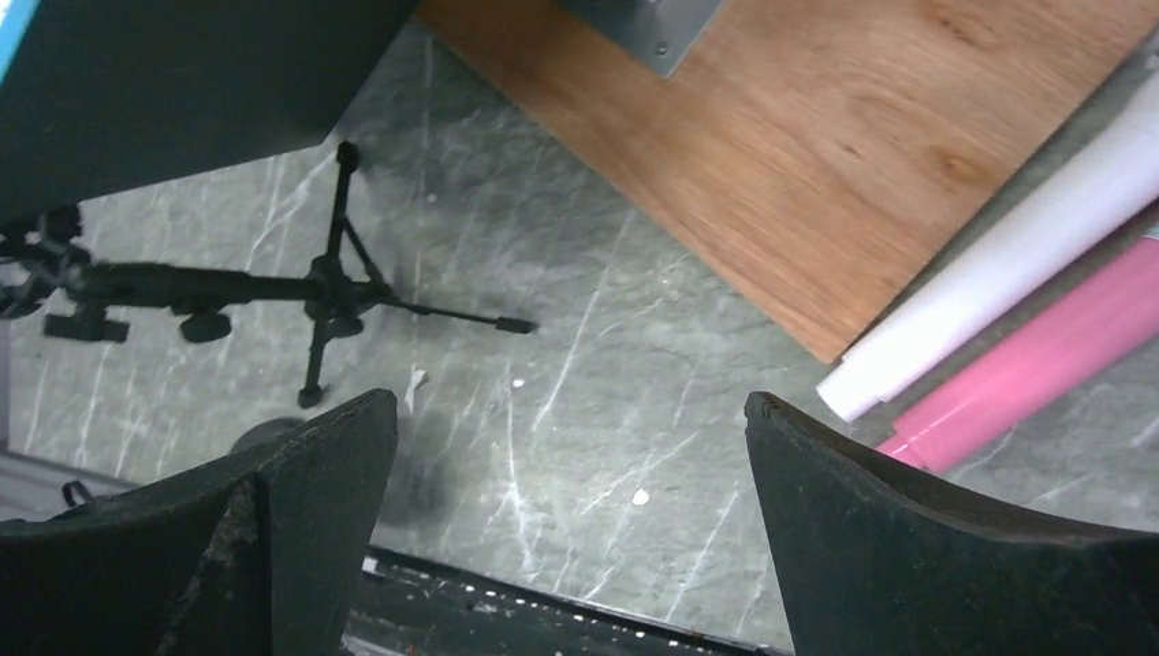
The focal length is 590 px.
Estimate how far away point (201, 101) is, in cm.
24.2
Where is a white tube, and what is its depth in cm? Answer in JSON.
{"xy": [1105, 185], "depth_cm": 24.8}
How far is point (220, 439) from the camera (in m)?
0.495
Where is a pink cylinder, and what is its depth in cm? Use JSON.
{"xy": [1100, 320], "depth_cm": 25.1}
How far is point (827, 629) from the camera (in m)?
0.095
